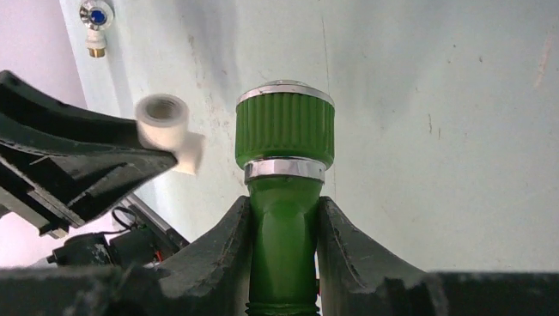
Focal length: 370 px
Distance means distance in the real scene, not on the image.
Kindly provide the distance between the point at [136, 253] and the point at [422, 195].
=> around 50 centimeters
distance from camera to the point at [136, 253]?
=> around 58 centimeters
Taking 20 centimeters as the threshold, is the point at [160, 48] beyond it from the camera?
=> yes
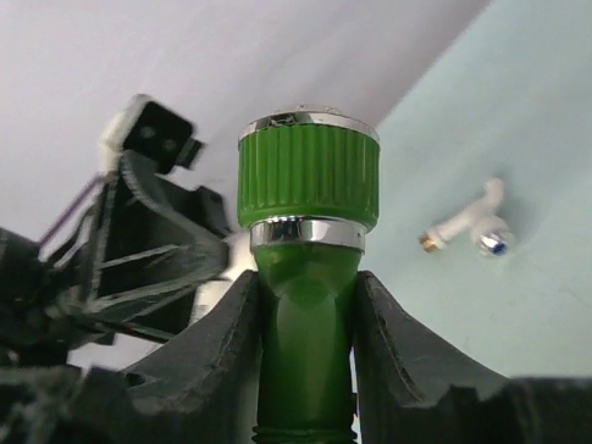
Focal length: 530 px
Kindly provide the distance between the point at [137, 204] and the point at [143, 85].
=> around 41 centimeters
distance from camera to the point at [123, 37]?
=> around 61 centimeters
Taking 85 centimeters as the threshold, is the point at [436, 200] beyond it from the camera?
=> no
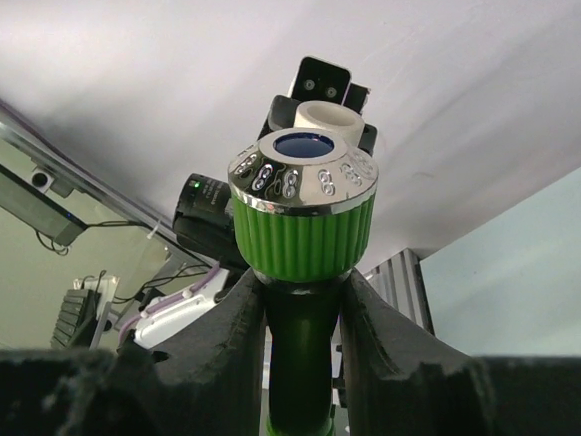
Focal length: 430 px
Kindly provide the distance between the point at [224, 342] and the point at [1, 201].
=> around 84 centimeters
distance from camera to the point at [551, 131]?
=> around 65 centimeters
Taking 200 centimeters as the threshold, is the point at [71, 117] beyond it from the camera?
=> no
